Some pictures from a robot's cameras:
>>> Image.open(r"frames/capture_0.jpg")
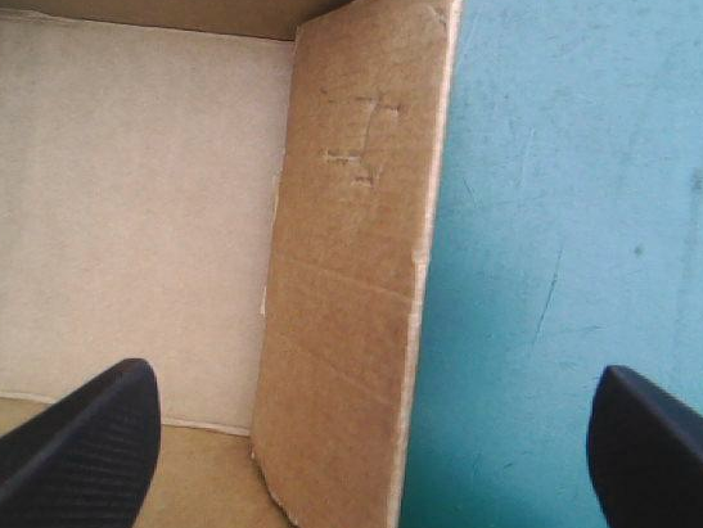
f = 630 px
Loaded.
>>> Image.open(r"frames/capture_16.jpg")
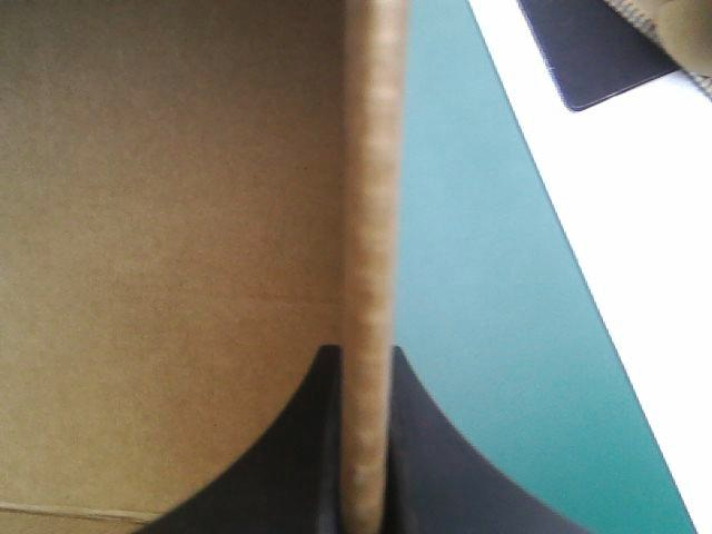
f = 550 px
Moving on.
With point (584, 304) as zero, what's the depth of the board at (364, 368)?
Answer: about -256 mm
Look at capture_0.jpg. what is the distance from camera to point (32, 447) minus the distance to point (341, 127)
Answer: about -129 mm
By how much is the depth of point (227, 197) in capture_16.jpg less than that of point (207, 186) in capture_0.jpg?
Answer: 136 mm
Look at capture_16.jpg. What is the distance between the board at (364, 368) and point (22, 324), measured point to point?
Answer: about 138 mm
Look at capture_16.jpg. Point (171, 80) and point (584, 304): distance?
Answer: about 270 mm
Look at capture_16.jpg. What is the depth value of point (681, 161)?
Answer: about 410 mm
